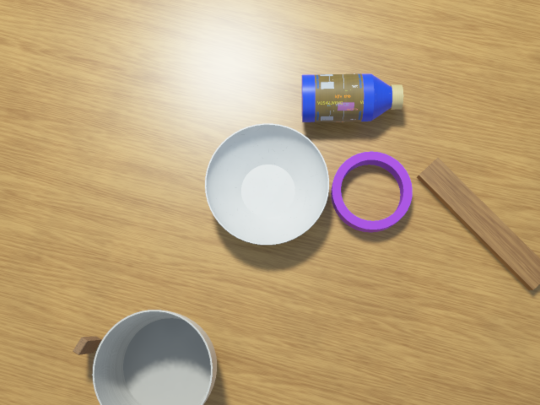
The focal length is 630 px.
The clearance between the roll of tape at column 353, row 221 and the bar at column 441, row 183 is 1.4 cm.
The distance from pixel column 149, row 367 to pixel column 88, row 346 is 7.7 cm.
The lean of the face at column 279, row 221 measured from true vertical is 56°.
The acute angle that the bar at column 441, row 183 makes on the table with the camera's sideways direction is 48°.
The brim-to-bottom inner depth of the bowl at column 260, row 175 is 4.3 cm.
